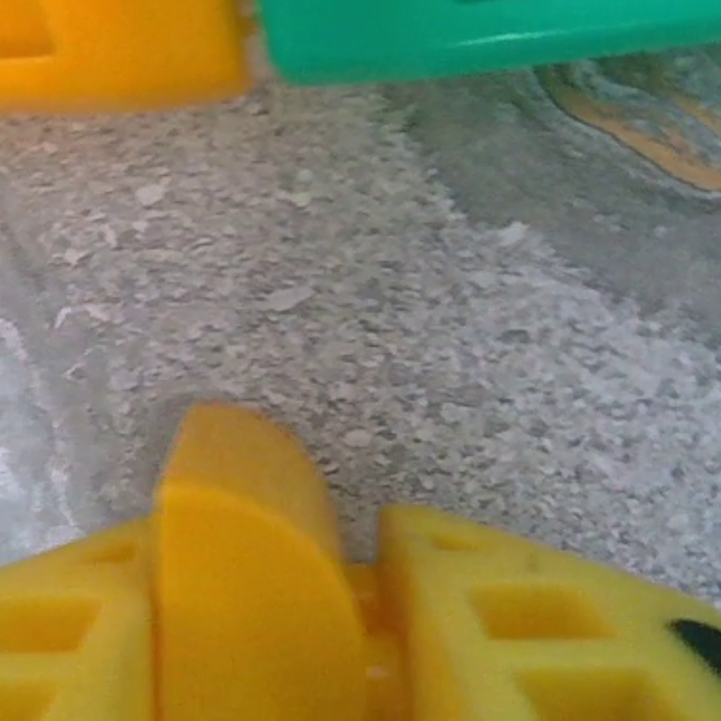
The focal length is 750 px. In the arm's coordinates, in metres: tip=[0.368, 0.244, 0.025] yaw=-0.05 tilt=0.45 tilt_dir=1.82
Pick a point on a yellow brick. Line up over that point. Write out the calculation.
Yellow brick: at (238, 493)
Spot straight below the gripper: (285, 545)
Offset right in the picture ≈ -0.001 m
Offset up in the picture ≈ 0.014 m
Picture right, in the arm's axes = (cos(yaw), sin(yaw)) = (cos(-0.05), sin(-0.05)) = (0.999, -0.050)
Picture up, in the arm's axes = (-sin(yaw), cos(yaw)) = (0.050, 0.999)
Move = offset right · picture right + offset up · picture up = -0.001 · (0.999, -0.050) + 0.014 · (0.050, 0.999) = (0.000, 0.014) m
Goal = tip + move = (0.368, 0.244) + (0.000, 0.014) = (0.368, 0.258) m
Length of the move = √(0.000² + 0.014²) = 0.014 m
Lined up to begin with (within 0.02 m)? 0.014 < 0.02, so yes
